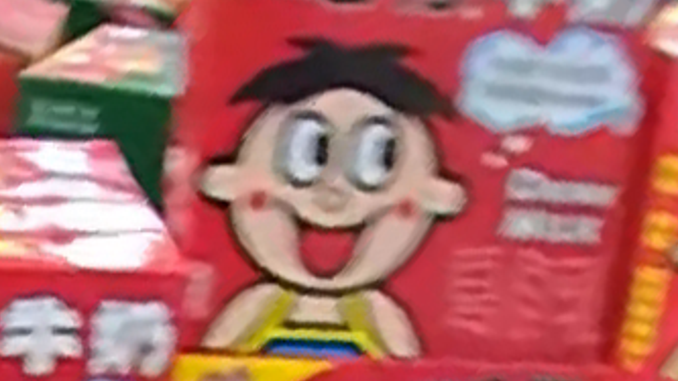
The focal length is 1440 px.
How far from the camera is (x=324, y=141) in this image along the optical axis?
2.616 ft

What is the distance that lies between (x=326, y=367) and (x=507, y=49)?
0.679 ft

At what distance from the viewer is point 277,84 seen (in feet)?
2.62

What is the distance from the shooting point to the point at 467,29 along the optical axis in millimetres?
786

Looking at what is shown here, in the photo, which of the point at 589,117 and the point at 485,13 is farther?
the point at 589,117

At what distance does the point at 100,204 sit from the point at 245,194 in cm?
10.8

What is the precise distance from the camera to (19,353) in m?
0.77

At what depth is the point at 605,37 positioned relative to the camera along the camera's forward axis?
0.82m

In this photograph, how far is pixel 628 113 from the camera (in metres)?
0.85

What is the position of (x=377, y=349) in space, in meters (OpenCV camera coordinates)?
(0.022, 0.092, 0.840)

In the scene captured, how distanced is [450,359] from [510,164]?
0.12m

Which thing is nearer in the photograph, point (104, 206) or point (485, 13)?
point (485, 13)

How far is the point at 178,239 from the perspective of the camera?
0.82 m

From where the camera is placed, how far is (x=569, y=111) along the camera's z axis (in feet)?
2.80

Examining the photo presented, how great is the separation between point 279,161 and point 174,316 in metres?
0.10

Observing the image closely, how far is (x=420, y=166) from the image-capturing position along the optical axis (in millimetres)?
806

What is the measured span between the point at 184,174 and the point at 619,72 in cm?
25.1

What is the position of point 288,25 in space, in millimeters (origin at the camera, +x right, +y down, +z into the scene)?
(-29, -92, 807)

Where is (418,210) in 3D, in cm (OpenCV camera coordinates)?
(4.4, 1.1, 81.6)

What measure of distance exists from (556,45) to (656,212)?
0.471 ft
